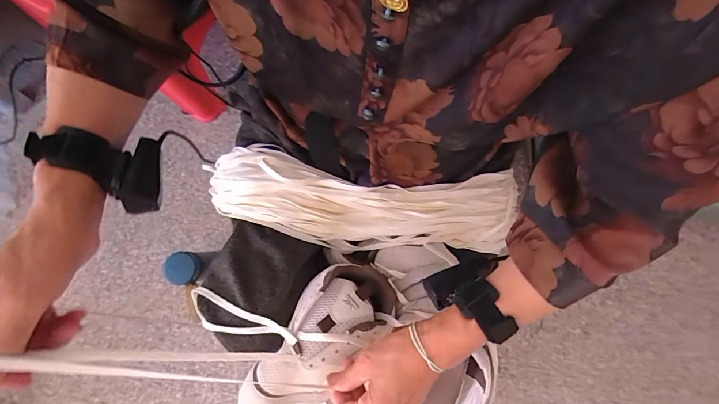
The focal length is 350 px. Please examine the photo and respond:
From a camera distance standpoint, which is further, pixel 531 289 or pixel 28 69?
pixel 28 69

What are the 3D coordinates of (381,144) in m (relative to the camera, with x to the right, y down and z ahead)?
(0.023, -0.061, 0.374)

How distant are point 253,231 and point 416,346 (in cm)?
24.3

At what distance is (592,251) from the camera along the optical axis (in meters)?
0.269

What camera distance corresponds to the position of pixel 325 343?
390mm

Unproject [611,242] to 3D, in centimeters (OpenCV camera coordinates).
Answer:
(19.3, 3.1, 26.9)

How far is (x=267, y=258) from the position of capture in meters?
0.438

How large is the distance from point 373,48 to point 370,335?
300 mm

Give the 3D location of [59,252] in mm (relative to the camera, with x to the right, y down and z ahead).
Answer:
(-223, 38, 260)

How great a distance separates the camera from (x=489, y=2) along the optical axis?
0.680ft

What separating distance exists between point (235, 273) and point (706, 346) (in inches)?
41.23

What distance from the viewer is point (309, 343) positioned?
39.0 cm

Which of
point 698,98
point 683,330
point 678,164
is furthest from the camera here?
point 683,330

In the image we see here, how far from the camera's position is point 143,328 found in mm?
874

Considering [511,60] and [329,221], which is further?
[329,221]

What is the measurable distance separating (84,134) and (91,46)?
3.05 inches

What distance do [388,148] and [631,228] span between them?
220 millimetres

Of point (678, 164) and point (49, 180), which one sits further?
point (49, 180)

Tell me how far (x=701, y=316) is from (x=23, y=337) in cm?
121.6

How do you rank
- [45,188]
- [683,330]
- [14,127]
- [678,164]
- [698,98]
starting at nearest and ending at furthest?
[698,98], [678,164], [45,188], [683,330], [14,127]

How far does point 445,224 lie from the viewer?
1.592 ft

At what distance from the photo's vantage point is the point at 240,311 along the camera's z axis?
416 millimetres

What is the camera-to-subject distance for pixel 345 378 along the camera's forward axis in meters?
0.346
